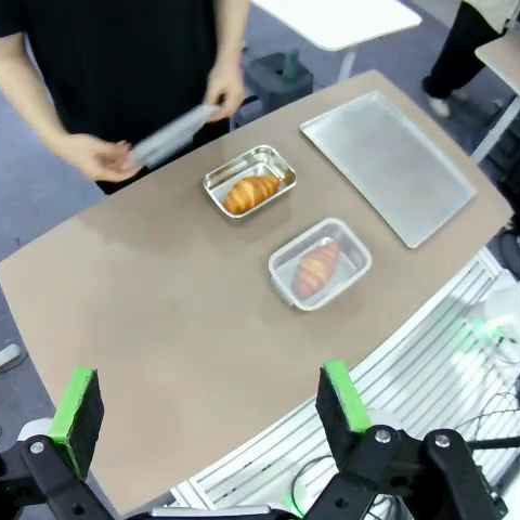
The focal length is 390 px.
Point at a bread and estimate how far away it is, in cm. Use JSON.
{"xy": [249, 192], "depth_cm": 80.8}
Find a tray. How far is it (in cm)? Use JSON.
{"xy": [355, 257], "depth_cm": 76.7}
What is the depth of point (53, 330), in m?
0.75
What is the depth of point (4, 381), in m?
1.54
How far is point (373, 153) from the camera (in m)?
0.91
